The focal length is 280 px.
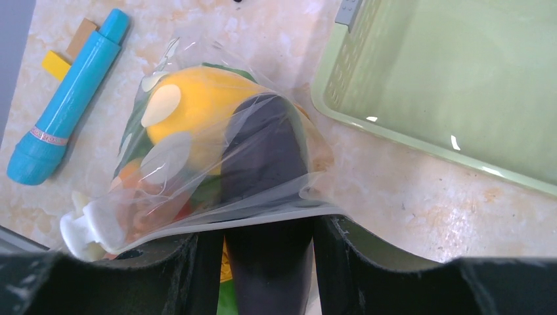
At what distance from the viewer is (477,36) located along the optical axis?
0.821 ft

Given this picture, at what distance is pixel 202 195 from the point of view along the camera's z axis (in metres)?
0.110

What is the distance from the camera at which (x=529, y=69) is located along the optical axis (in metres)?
0.239

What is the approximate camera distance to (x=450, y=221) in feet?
0.818

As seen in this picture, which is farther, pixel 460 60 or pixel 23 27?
pixel 23 27

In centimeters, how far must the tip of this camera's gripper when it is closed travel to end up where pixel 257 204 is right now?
3.7

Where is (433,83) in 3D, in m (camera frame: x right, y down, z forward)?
(0.142, -0.069, 0.257)

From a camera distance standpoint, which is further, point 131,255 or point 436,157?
point 436,157

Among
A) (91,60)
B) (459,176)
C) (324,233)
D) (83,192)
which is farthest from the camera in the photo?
(83,192)

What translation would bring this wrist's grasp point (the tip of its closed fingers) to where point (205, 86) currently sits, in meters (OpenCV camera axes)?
(-0.036, -0.060, 0.005)

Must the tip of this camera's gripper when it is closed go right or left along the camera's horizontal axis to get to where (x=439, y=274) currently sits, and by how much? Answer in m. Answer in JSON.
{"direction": "right", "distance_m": 0.027}

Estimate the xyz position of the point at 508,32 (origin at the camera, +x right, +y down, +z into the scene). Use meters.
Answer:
(0.200, -0.110, 0.244)

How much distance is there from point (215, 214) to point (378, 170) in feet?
0.650

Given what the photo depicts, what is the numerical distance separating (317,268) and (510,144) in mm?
223

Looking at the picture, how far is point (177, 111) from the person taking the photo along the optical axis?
0.488 ft

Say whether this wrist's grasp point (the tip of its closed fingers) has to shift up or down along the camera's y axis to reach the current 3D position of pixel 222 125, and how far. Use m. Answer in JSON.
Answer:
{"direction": "up", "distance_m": 0.035}

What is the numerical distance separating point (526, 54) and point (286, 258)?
0.897ft

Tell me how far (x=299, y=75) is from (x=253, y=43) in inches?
2.48

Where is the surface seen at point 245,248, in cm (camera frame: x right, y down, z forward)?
(-1.4, 3.8, 12.2)

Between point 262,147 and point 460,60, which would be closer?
point 262,147

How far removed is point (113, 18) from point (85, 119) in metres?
0.128

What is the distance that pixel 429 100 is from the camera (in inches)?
10.15

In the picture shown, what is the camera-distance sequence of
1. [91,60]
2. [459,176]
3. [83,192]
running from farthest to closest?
1. [83,192]
2. [91,60]
3. [459,176]

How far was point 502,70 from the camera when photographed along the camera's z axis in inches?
9.61

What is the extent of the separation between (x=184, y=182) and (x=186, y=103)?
0.194 ft

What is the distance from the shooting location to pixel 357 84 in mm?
275

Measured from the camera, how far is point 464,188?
24.8cm
